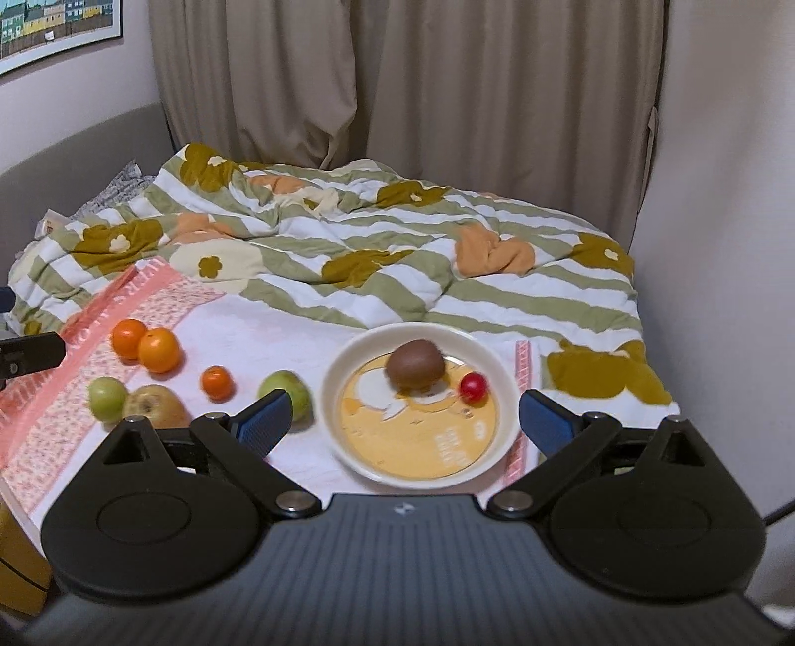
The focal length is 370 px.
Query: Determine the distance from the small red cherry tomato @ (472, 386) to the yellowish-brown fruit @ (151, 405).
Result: 32.5cm.
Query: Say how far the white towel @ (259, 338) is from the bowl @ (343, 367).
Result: 13.5cm.
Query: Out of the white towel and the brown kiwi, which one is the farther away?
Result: The white towel.
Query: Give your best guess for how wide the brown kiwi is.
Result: 6.0cm.
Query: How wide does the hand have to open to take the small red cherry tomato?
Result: 3.2cm.
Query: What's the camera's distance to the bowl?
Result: 39.0cm.
